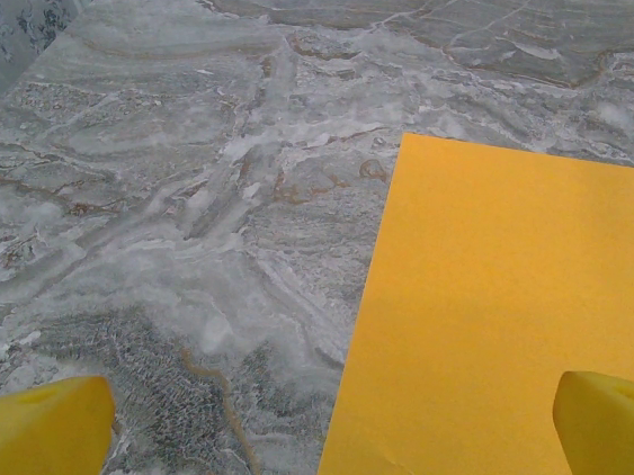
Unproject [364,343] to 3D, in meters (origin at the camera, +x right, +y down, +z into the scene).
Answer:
(0.018, 0.040, 0.166)

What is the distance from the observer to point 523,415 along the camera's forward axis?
0.15 m

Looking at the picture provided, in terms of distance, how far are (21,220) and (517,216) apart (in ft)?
0.77

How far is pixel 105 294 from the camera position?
0.18m

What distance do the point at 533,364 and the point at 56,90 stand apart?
30.4 cm

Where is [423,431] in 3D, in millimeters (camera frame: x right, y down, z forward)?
(36, 65, 146)

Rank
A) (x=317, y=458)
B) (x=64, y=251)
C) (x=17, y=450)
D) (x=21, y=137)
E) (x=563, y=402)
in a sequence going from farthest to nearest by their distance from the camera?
1. (x=21, y=137)
2. (x=64, y=251)
3. (x=317, y=458)
4. (x=563, y=402)
5. (x=17, y=450)

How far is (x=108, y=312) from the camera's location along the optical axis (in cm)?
18.0

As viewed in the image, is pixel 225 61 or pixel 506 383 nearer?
pixel 506 383

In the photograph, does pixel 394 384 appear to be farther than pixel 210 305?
No

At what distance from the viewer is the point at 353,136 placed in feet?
0.78

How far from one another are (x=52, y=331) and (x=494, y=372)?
17.0 centimetres

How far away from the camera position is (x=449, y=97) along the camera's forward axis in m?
0.26

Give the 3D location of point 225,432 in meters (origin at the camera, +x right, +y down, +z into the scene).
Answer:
(-0.031, 0.066, 0.149)

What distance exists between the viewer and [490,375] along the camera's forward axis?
0.513ft

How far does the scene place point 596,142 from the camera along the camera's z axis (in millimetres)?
226

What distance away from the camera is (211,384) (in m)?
0.16

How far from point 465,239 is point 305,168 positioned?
0.09 meters

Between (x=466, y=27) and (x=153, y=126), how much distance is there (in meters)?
0.22

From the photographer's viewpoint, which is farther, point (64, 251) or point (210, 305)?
point (64, 251)

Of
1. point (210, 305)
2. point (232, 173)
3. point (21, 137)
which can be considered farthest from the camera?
point (21, 137)

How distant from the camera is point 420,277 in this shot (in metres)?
0.18
